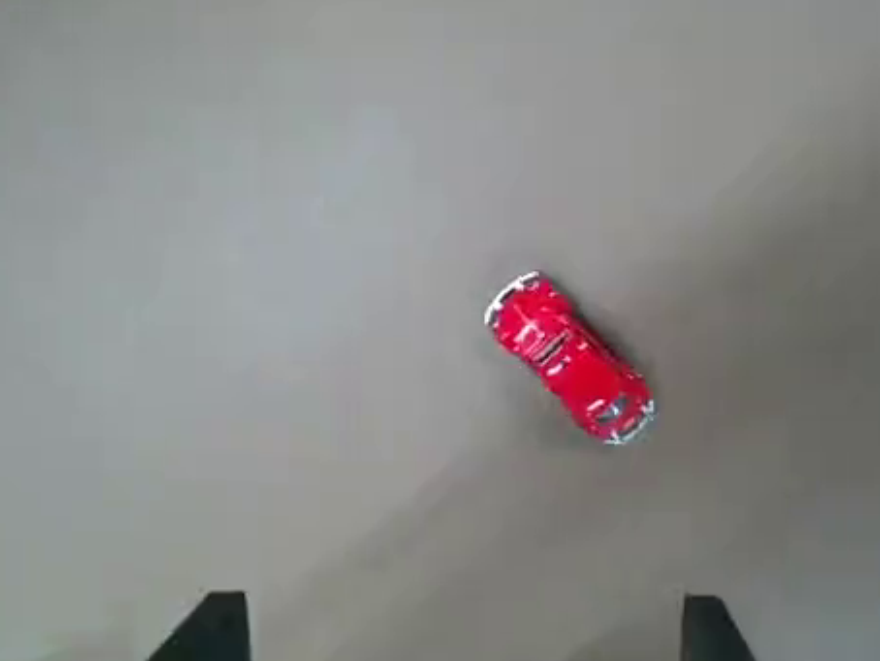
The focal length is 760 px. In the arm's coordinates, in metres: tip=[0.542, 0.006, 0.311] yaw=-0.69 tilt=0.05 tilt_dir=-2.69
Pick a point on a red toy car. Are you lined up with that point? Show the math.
Red toy car: at (534, 322)
Going straight down, the gripper lands at: (514, 359)
Offset right in the picture ≈ 0.012 m
Offset up in the picture ≈ 0.026 m
Picture right, in the arm's axes = (cos(yaw), sin(yaw)) = (cos(-0.69), sin(-0.69)) = (0.771, -0.637)
Picture up, in the arm's axes = (-sin(yaw), cos(yaw)) = (0.637, 0.771)
Move = offset right × picture right + offset up × picture up = 0.012 × (0.771, -0.637) + 0.026 × (0.637, 0.771) = (0.026, 0.012) m
New position = tip + move = (0.542, 0.006) + (0.026, 0.012) = (0.568, 0.018) m
Distance to move = √(0.026² + 0.012²) = 0.029 m
Lined up (within 0.02 m)? 0.029 ≥ 0.02, so no
